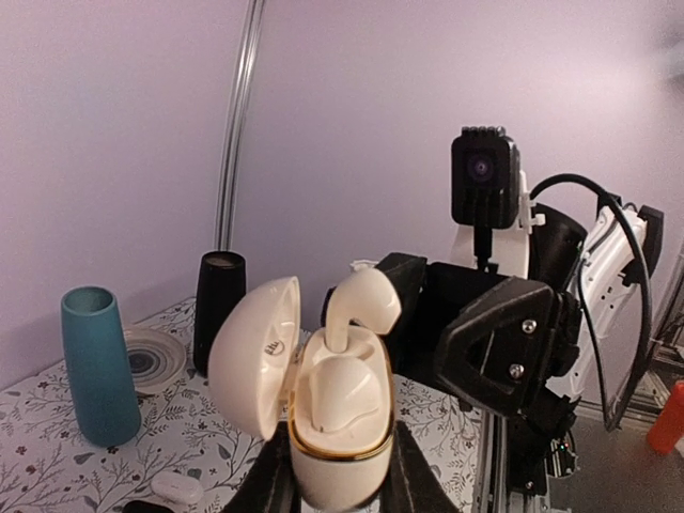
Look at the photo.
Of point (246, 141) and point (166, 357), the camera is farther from point (246, 141).
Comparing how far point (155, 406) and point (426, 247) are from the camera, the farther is point (426, 247).
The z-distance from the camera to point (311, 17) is 69.7 centimeters.
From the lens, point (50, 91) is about 38.7 centimeters away.
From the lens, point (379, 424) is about 6.4 centimeters away.
